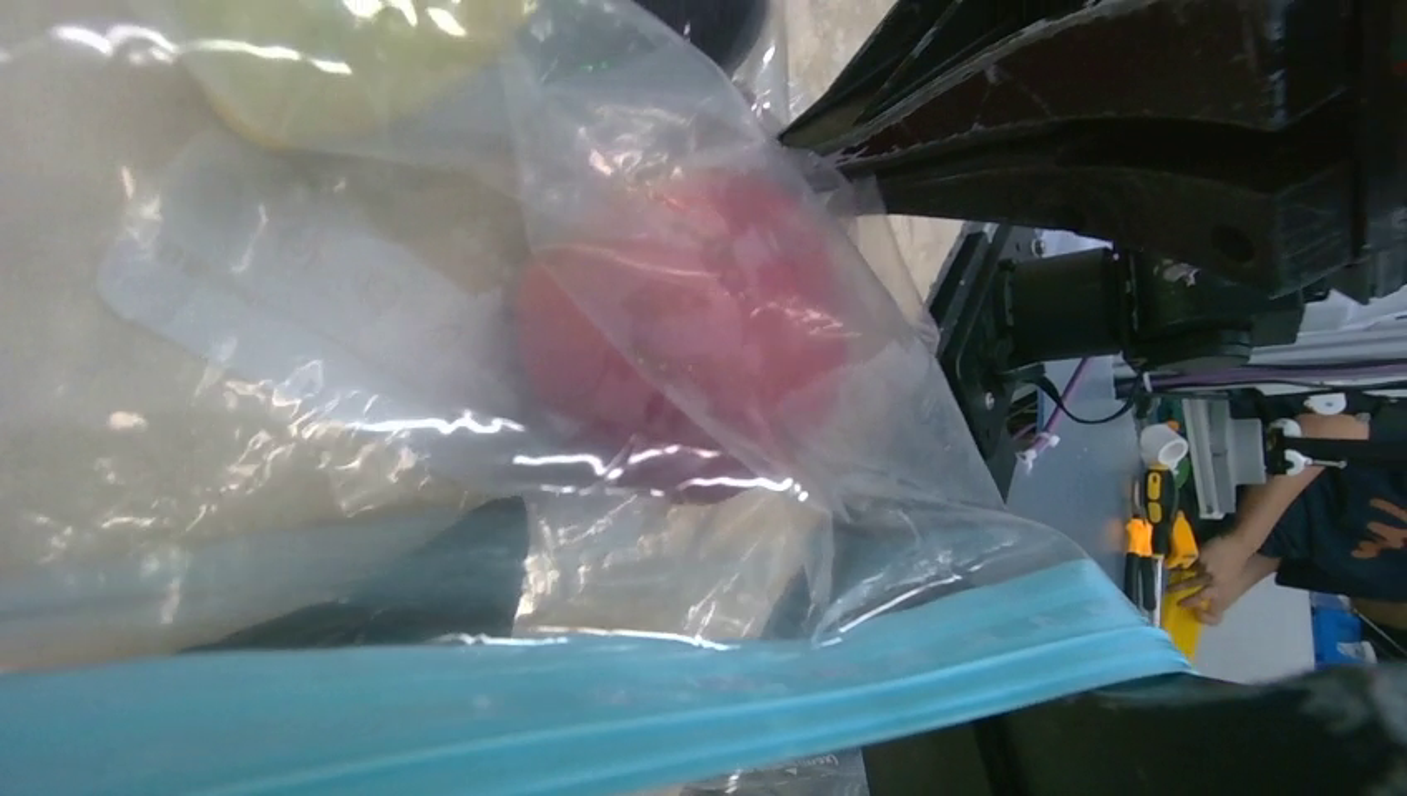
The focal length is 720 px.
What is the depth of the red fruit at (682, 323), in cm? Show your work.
Physical span: about 7.0 cm
Endpoints: (674, 443), (692, 178)
Span in the image = sqrt((692 - 674)^2 + (443 - 178)^2) = 266 px
Distance from the camera = focal length * physical span / span in the image = 720 * 7.0 / 266 = 18.9 cm
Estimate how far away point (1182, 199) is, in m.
0.12
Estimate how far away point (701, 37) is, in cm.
22.4
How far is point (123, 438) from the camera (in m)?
0.11
